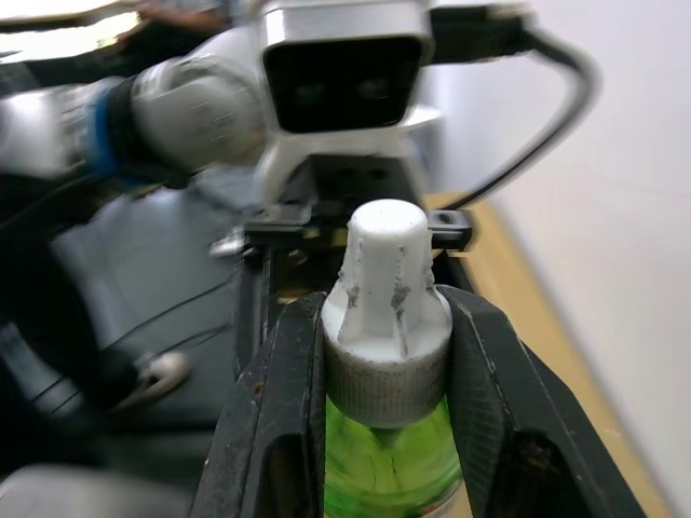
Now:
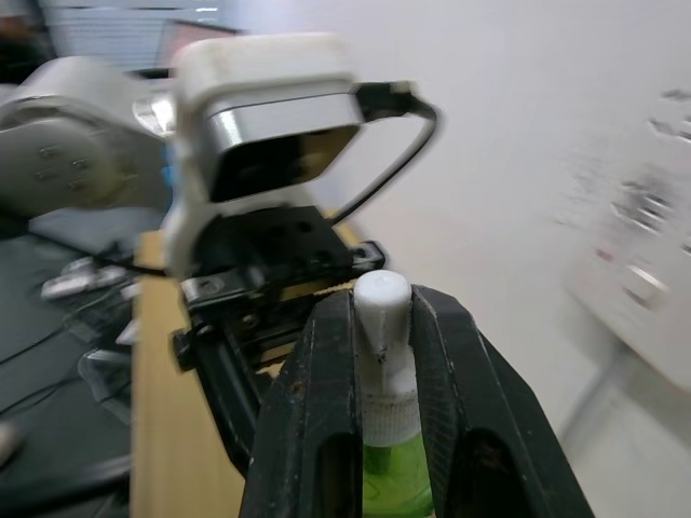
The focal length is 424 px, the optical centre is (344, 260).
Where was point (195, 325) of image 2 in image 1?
moved
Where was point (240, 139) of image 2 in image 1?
moved
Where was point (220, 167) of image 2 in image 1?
moved
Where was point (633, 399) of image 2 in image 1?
out of view
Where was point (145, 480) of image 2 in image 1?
hidden
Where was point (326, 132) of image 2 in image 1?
moved
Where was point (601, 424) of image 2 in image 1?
out of view
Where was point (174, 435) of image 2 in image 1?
hidden
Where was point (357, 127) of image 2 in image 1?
moved
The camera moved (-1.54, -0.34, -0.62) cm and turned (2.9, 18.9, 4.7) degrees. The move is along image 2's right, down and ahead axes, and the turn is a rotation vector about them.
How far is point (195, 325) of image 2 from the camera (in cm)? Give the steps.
Match in image 1: it moved, so can't triangulate
Depth by eye ≈ 13.3 cm
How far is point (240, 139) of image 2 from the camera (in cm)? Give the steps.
Match in image 1: it moved, so can't triangulate
Depth by eye ≈ 9.9 cm
